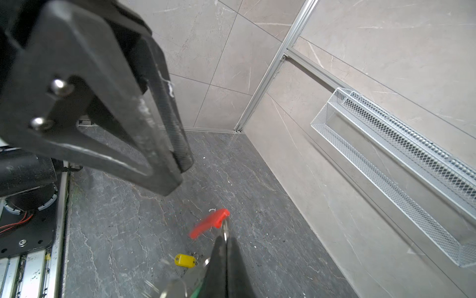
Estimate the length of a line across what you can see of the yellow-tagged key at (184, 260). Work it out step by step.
Physical span ≈ 4.9 cm
Edges: (174, 258), (196, 263)
Span in the image = √((196 - 174)² + (263 - 258)²) = 23 px
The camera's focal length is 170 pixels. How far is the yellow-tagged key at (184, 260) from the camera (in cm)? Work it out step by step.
Distance from the camera = focal length × physical span / span in the image = 170 × 4.9 / 23 = 36.2 cm
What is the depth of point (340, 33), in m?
0.610
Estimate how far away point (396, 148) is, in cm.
44.7
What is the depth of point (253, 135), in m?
0.925
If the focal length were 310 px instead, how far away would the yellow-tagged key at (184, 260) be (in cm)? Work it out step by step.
Distance from the camera = focal length × physical span / span in the image = 310 × 4.9 / 23 = 66.0 cm
